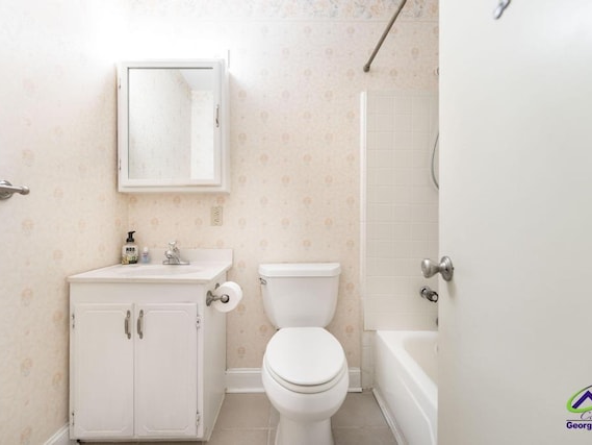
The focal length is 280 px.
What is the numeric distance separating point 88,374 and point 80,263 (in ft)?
1.57

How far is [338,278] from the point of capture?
1641 mm

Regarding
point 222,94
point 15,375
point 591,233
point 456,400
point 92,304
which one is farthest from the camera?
point 222,94

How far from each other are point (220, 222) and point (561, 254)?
1528 millimetres

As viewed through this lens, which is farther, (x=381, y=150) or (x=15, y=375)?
(x=381, y=150)

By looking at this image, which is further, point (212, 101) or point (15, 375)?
point (212, 101)

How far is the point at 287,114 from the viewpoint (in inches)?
66.9

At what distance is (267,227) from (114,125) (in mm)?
1016

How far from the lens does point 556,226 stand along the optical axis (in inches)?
16.0

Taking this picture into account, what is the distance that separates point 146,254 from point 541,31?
1.79 meters

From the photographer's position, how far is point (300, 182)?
67.0 inches

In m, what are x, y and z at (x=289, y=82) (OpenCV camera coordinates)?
(-0.04, -0.83, 1.70)

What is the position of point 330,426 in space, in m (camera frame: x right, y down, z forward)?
(0.16, 0.94, 1.32)

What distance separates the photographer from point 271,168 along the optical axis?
5.57 ft

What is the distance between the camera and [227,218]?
169 cm

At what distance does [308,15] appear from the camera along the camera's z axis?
1700 mm

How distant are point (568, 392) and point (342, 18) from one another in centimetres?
197

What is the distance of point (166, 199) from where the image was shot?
1683 mm

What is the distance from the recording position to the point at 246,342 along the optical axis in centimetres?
170

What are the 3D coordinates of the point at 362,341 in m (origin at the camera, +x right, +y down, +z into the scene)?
(0.40, 0.71, 1.69)

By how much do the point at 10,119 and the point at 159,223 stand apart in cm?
81

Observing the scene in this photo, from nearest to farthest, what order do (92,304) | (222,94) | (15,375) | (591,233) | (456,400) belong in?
(591,233)
(456,400)
(15,375)
(92,304)
(222,94)

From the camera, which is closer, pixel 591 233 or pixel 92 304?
pixel 591 233
